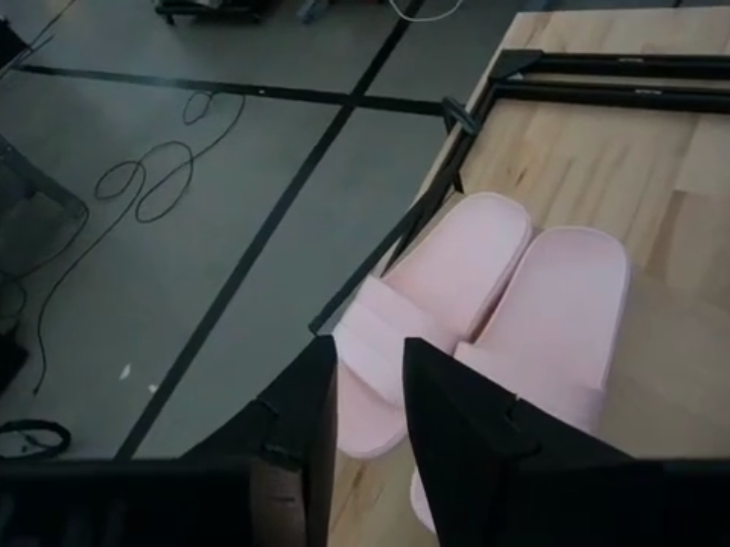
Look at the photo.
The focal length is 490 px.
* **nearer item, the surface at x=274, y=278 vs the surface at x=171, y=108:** The surface at x=274, y=278
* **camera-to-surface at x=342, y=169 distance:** 6.7 feet
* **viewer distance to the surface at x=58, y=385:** 6.2 feet
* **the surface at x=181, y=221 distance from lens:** 7.2 feet
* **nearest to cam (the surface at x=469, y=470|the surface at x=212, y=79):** The surface at x=469, y=470
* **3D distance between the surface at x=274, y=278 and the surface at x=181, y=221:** 2.2 feet
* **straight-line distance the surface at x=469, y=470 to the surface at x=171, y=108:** 10.1 feet
